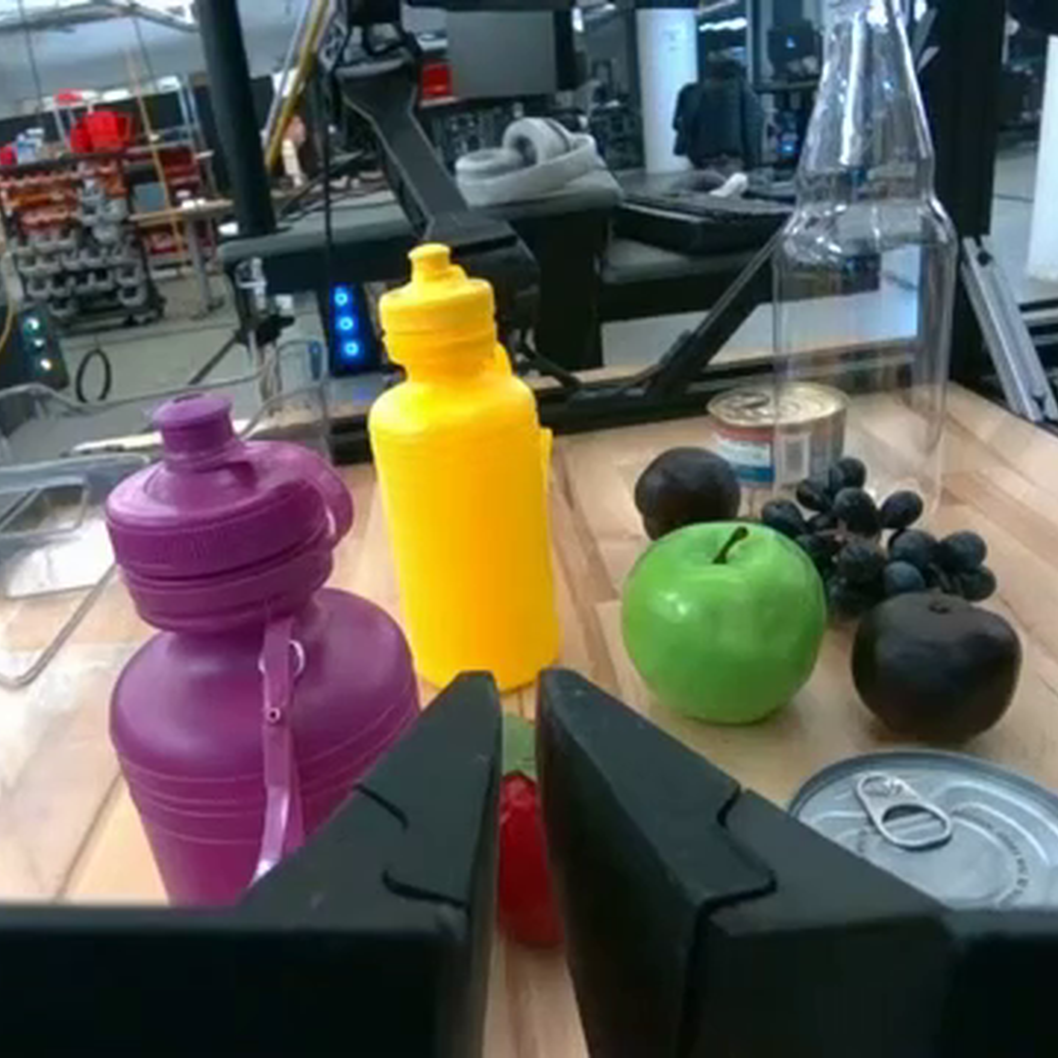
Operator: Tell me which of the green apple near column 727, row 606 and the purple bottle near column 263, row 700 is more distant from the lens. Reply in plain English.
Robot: Of the green apple near column 727, row 606 and the purple bottle near column 263, row 700, the one farther from the camera is the green apple.
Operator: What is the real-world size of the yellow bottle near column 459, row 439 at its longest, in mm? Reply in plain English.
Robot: Along its longest axis, the yellow bottle near column 459, row 439 measures 195 mm.
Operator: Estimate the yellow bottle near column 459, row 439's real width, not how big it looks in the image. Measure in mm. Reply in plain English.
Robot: The true width of the yellow bottle near column 459, row 439 is 74 mm.
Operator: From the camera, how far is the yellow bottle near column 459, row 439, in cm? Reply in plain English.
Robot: From the lens, the yellow bottle near column 459, row 439 is about 38.2 cm away.
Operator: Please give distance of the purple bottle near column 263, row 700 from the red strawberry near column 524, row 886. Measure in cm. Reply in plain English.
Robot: The segment joining the purple bottle near column 263, row 700 and the red strawberry near column 524, row 886 has a length of 13.2 cm.
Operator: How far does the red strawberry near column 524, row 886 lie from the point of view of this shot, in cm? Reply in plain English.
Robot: Along the camera's viewing axis, the red strawberry near column 524, row 886 is 28.7 cm out.
